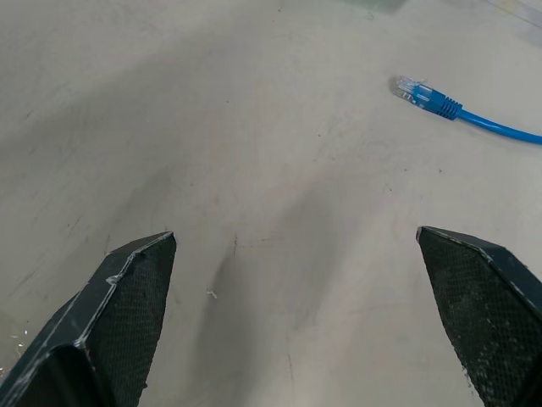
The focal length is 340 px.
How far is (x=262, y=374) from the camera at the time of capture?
108mm

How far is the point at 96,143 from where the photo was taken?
14.3 centimetres

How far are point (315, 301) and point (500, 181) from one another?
122 millimetres

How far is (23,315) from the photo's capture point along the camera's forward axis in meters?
0.10

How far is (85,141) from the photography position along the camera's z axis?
0.469 ft

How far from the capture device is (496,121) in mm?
194

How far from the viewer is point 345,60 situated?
7.94 inches

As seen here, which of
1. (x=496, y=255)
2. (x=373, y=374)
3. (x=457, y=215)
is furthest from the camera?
(x=457, y=215)

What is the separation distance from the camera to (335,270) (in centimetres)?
13.1

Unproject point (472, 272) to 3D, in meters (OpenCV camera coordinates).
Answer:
(0.047, 0.016, 0.075)

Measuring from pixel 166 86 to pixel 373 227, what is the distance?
0.395 feet

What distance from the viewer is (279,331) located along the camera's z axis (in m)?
0.12

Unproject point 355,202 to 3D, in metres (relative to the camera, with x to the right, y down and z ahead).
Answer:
(0.040, 0.000, 0.151)

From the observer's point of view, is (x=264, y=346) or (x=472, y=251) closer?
(x=472, y=251)

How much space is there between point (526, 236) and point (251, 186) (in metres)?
0.13

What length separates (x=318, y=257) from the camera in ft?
0.44

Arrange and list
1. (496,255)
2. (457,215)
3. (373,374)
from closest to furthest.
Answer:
(496,255)
(373,374)
(457,215)

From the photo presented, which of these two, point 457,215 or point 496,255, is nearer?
point 496,255

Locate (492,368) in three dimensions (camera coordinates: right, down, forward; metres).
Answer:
(0.046, 0.034, 0.068)

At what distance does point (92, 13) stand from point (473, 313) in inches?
8.82

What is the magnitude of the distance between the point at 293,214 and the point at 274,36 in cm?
12.2

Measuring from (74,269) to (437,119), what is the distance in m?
0.19

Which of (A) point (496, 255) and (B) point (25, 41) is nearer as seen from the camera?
(A) point (496, 255)
